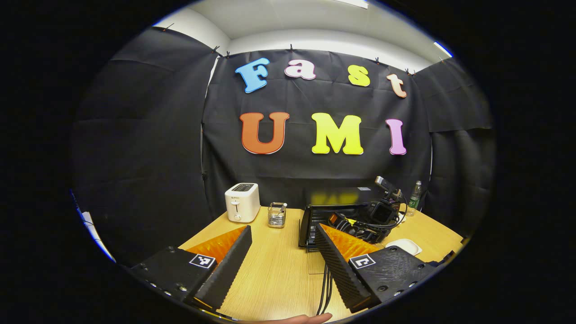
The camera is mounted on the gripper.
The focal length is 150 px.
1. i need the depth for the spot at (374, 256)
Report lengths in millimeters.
The spot at (374, 256) sits about 65 millimeters away.
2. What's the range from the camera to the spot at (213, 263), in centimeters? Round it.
It's about 6 centimeters away.
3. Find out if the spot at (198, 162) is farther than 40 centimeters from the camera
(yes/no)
yes
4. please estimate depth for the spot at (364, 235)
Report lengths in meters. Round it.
0.30 meters.
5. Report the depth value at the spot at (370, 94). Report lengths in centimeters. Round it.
79 centimeters from the camera.
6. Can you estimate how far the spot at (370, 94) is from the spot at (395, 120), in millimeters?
Around 279 millimeters, point to point.
